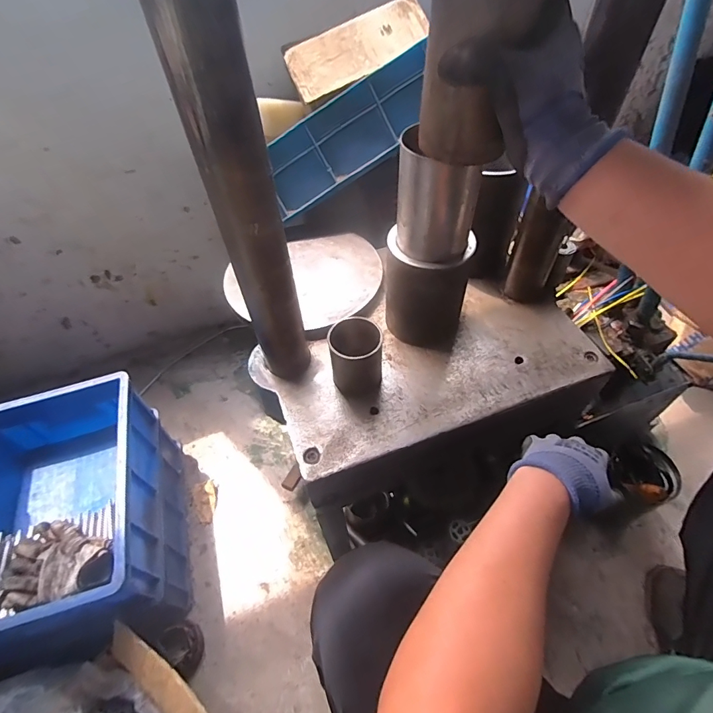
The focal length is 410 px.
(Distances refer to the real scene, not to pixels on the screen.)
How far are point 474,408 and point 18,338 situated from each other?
1119mm

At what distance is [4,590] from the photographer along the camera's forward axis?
642 millimetres

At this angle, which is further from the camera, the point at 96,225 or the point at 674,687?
the point at 96,225

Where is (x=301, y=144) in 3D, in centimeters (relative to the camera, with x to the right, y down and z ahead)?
(-9.2, -35.4, 68.3)

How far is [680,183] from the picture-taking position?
11.21 inches

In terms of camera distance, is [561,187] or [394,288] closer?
[561,187]

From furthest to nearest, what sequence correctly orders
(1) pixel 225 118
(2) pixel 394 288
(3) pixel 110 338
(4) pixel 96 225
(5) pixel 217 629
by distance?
(3) pixel 110 338, (4) pixel 96 225, (5) pixel 217 629, (2) pixel 394 288, (1) pixel 225 118

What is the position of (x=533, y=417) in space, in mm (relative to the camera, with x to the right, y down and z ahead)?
(346, 120, 800)

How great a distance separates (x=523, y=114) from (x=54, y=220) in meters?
1.003

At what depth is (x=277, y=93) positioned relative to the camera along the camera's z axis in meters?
0.869

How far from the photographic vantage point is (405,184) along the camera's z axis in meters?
0.454

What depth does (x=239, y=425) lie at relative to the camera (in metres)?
1.055

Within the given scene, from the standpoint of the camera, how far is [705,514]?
1.607 ft

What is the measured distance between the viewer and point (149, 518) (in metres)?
0.733

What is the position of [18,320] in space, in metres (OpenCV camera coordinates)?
(-0.828, -0.089, 1.004)

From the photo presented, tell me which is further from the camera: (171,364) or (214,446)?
(171,364)

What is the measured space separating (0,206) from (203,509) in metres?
0.763

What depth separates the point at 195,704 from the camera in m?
0.573

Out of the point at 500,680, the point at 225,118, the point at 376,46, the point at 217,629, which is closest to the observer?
the point at 500,680

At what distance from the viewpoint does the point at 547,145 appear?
320 millimetres

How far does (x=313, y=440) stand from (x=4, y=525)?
2.163 feet

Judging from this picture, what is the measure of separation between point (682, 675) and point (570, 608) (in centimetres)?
45.6

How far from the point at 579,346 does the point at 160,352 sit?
107.8cm
